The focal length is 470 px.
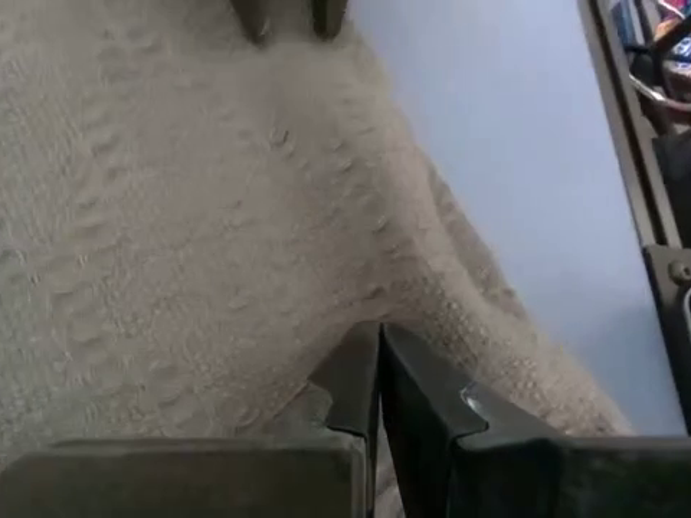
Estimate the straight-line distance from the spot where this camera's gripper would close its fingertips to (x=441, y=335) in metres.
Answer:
0.016

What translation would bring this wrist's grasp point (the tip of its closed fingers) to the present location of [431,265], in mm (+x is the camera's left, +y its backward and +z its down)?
(-14, -7, -18)

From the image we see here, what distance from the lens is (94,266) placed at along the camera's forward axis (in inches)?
3.82

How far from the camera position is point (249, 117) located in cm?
12.3

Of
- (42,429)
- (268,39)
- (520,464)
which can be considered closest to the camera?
(520,464)

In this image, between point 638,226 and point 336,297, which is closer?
point 336,297

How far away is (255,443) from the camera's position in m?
0.035

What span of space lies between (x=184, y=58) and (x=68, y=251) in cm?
6.1

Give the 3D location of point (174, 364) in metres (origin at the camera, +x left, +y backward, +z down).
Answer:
(0.036, -0.096, 0.022)

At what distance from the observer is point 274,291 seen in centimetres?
10.8

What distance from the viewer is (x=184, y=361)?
0.318 feet

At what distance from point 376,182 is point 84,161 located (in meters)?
0.069

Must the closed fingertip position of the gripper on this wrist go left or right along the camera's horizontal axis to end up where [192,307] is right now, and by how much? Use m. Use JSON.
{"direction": "left", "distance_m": 0.041}

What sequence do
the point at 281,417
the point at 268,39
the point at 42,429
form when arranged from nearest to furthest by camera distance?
the point at 281,417 < the point at 42,429 < the point at 268,39

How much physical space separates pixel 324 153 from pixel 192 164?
34 mm

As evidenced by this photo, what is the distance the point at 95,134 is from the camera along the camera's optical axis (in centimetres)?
10.8

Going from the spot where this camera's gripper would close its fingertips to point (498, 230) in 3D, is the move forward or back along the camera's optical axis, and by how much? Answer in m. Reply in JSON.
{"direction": "forward", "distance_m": 0.036}

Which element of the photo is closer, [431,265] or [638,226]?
[431,265]

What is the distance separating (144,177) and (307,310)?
0.161 ft

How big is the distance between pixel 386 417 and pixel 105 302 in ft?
0.205

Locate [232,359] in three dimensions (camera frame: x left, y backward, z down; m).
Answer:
(0.025, -0.100, 0.022)

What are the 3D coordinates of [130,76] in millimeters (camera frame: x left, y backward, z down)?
(55, -116, -46)

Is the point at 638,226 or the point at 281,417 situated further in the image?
the point at 638,226

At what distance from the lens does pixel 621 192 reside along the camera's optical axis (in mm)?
171

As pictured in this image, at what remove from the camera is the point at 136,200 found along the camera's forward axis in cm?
10.5

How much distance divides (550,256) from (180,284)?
112mm

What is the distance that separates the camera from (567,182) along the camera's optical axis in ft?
0.537
